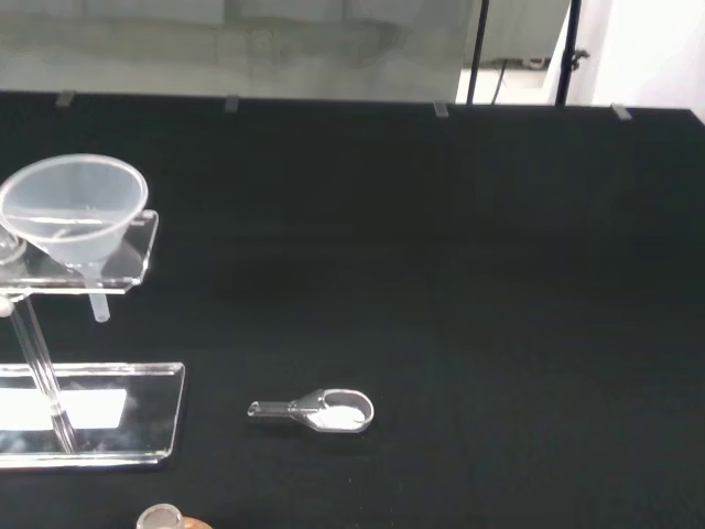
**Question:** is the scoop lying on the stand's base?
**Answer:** No, it's lying on the black surface to the right of the stand.

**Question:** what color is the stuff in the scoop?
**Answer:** white

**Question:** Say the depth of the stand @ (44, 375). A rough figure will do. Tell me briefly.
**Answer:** About 53 centimetres.

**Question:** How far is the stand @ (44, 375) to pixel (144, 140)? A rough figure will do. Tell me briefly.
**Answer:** Around 45 centimetres, point to point.

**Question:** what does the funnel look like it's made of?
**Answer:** translucent plastic

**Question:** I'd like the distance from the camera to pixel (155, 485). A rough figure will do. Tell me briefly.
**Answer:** Around 52 centimetres.

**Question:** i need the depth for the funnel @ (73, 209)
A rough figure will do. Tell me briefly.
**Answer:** Somewhere near 47 centimetres.

